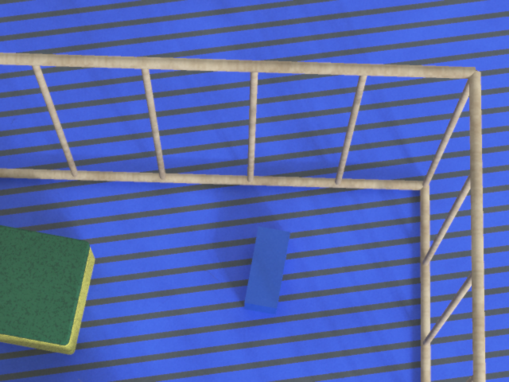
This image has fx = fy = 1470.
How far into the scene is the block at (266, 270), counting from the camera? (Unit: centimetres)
81.4 centimeters.
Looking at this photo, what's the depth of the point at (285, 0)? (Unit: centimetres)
87.8 centimeters.
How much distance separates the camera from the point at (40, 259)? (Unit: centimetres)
79.6 centimeters.
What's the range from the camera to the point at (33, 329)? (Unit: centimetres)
78.5 centimeters.
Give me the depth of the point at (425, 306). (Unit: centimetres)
82.1 centimeters.
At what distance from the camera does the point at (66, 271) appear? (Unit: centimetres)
79.4 centimeters.
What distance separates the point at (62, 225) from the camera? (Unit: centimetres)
83.8 centimeters.
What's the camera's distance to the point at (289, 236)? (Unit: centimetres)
82.0 centimeters.
